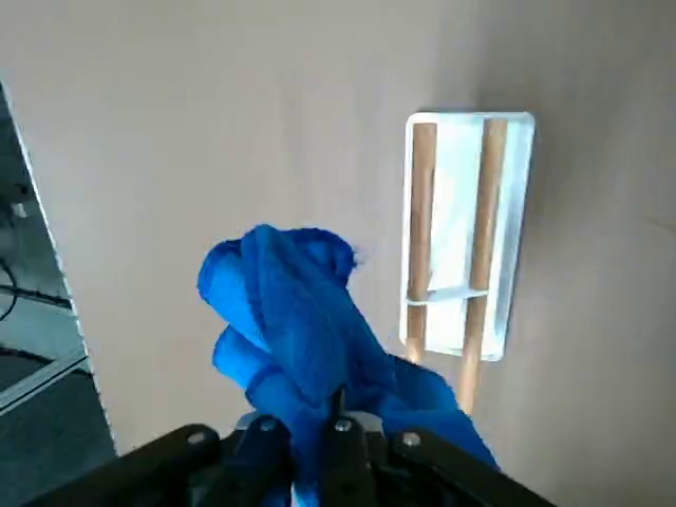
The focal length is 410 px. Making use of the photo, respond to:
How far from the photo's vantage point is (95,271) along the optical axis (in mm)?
614

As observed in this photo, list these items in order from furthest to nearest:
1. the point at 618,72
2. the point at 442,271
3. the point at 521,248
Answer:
the point at 442,271
the point at 521,248
the point at 618,72

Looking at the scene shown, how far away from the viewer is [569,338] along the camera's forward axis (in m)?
0.388

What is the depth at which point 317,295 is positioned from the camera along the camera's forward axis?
13.8 cm

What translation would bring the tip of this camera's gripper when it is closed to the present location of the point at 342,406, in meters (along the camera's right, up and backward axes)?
(0.009, 0.006, 0.033)

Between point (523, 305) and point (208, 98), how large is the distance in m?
0.386

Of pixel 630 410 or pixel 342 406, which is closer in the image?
pixel 342 406

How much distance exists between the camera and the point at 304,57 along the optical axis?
1.258ft

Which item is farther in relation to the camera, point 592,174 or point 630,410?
point 630,410

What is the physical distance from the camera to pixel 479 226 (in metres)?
0.283

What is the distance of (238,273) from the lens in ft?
0.449

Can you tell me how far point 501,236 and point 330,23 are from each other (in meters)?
0.246

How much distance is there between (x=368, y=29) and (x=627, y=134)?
0.227 metres

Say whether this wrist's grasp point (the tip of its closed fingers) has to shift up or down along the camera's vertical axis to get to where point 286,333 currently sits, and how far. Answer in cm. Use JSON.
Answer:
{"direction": "up", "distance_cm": 2.8}

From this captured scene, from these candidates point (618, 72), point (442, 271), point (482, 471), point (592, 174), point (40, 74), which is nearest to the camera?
point (482, 471)

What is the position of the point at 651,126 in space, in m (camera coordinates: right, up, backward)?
(0.235, 0.101, -0.307)

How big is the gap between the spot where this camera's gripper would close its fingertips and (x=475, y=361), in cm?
23.1

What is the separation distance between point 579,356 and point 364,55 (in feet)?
1.134

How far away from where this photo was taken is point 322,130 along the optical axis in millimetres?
403

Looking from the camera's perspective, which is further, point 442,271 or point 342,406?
point 442,271

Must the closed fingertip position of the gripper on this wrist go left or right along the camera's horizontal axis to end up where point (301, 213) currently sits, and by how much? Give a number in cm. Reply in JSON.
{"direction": "left", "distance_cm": 3.3}

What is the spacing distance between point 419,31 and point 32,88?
0.502 metres

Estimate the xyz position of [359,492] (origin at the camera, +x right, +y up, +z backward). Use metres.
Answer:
(0.004, -0.044, -0.076)

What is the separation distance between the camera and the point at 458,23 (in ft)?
1.076

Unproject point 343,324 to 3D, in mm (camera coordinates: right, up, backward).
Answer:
(1, -22, -137)

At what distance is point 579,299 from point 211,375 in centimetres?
48.6

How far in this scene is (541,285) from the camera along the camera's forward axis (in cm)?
38.0
